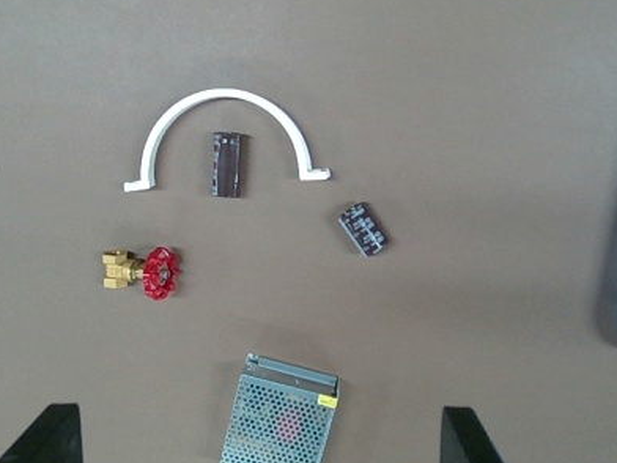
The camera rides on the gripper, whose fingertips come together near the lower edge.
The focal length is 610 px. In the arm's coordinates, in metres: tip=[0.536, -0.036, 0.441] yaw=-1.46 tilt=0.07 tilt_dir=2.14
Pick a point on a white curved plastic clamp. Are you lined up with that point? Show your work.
White curved plastic clamp: pixel (310, 175)
Going straight down, the gripper lands at: (316, 219)
Error right in the image ≈ -0.003 m
Error up in the image ≈ 0.045 m
Image right, in the arm's axes = (cos(yaw), sin(yaw)) = (cos(-1.46), sin(-1.46)) = (0.111, -0.994)
Image up, in the arm's axes = (-sin(yaw), cos(yaw)) = (0.994, 0.111)
Move = error right * image right + error up * image up = -0.003 * (0.111, -0.994) + 0.045 * (0.994, 0.111) = (0.044, 0.008) m
Goal = tip + move = (0.536, -0.036) + (0.044, 0.008) = (0.580, -0.028) m
Length of the move = sqrt(0.044^2 + 0.008^2) = 0.045 m
Lined up (within 0.02 m)? 0.045 >= 0.02, so no
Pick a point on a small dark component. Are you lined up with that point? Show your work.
Small dark component: pixel (359, 222)
Going straight down, the gripper lands at: (316, 219)
Error right in the image ≈ 0.042 m
Error up in the image ≈ -0.002 m
Image right, in the arm's axes = (cos(yaw), sin(yaw)) = (cos(-1.46), sin(-1.46)) = (0.111, -0.994)
Image up, in the arm's axes = (-sin(yaw), cos(yaw)) = (0.994, 0.111)
Move = error right * image right + error up * image up = 0.042 * (0.111, -0.994) + (-0.002) * (0.994, 0.111) = (0.003, -0.042) m
Goal = tip + move = (0.536, -0.036) + (0.003, -0.042) = (0.539, -0.078) m
Length of the move = sqrt(0.003^2 + (-0.042)^2) = 0.042 m
Lined up (within 0.02 m)? 0.042 >= 0.02, so no
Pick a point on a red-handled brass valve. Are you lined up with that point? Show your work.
Red-handled brass valve: pixel (156, 273)
Going straight down, the gripper lands at: (316, 219)
Error right in the image ≈ -0.154 m
Error up in the image ≈ -0.046 m
Image right, in the arm's axes = (cos(yaw), sin(yaw)) = (cos(-1.46), sin(-1.46)) = (0.111, -0.994)
Image up, in the arm's axes = (-sin(yaw), cos(yaw)) = (0.994, 0.111)
Move = error right * image right + error up * image up = -0.154 * (0.111, -0.994) + (-0.046) * (0.994, 0.111) = (-0.063, 0.148) m
Goal = tip + move = (0.536, -0.036) + (-0.063, 0.148) = (0.473, 0.112) m
Length of the move = sqrt((-0.063)^2 + 0.148^2) = 0.161 m
Lined up (within 0.02 m)? 0.161 >= 0.02, so no
